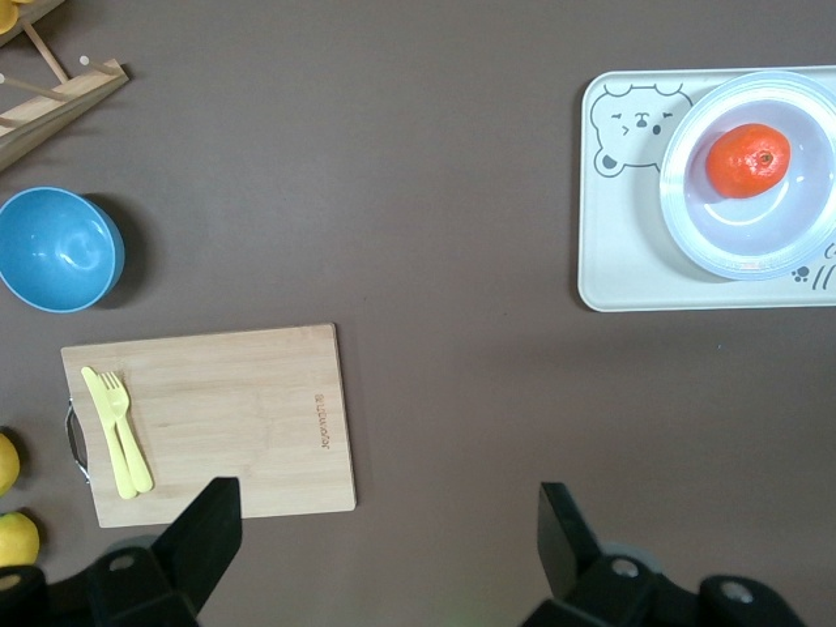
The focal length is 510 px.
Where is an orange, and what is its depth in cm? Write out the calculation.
Pixel: (747, 160)
Opposite edges: (731, 129), (765, 191)
Apparent size = √((765 − 731)² + (191 − 129)²) = 71 px
Physical size ≈ 7.5 cm
Depth = focal length × physical size ÷ apparent size = 510 × 7.5 ÷ 71 = 53.9 cm
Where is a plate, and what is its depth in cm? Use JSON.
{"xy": [692, 222], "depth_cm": 58.3}
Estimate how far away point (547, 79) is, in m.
0.56
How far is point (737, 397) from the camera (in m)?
0.62
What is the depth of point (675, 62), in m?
0.56
